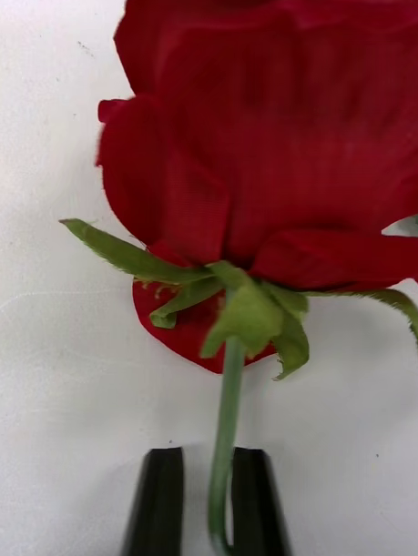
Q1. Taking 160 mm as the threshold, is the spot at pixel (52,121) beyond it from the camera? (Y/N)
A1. N.

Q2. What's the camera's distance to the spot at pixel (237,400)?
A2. 115 mm.

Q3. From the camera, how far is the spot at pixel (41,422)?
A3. 107 mm.

